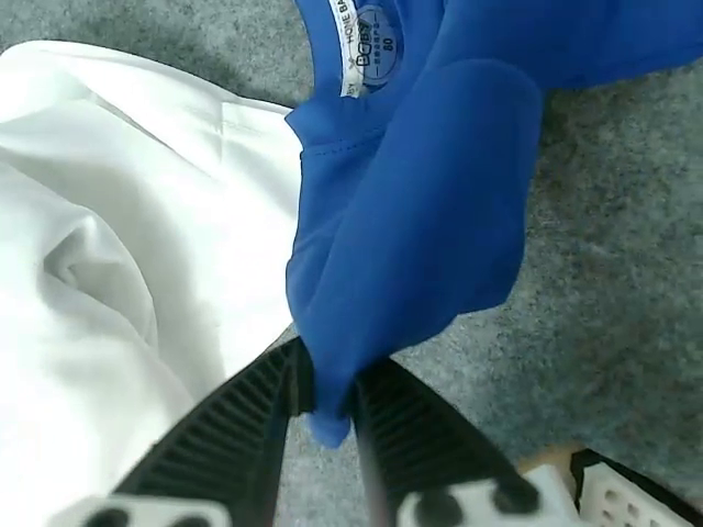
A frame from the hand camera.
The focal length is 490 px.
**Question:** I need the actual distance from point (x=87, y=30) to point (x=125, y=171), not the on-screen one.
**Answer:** 9.7 cm

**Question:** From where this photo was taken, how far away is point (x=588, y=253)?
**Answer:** 22.2 cm from the camera.

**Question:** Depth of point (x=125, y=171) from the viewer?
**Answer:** Its depth is about 21.7 cm.

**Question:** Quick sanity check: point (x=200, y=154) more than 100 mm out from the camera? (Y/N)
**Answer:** Y.

